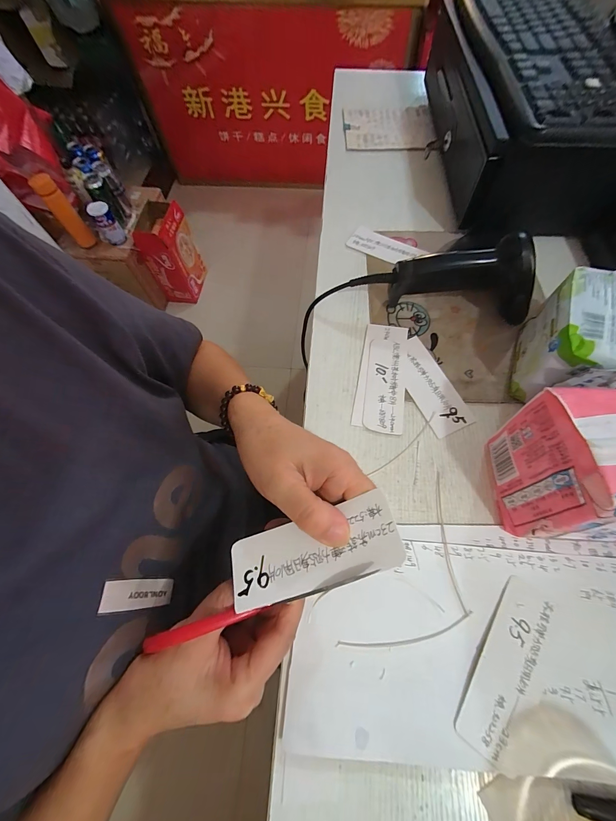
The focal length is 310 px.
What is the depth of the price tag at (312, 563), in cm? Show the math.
Edges: (232, 579), (395, 524)
Actual span ≈ 10.4 cm
Span in the image = sqrt((395 - 232)^2 + (579 - 524)^2) = 172 px
Distance = focal length * actual span / span in the image = 310 * 10.4 / 172 = 18.7 cm
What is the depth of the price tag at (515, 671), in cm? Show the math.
Edges: (541, 589), (472, 749)
Actual span ≈ 12.5 cm
Span in the image = sqrt((541 - 472)^2 + (749 - 589)^2) = 174 px
Distance = focal length * actual span / span in the image = 310 * 12.5 / 174 = 22.3 cm
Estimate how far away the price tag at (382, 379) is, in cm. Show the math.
Edges: (389, 326), (376, 432)
Actual span ≈ 11.2 cm
Span in the image = sqrt((389 - 376)^2 + (432 - 326)^2) = 107 px
Distance = focal length * actual span / span in the image = 310 * 11.2 / 107 = 32.4 cm
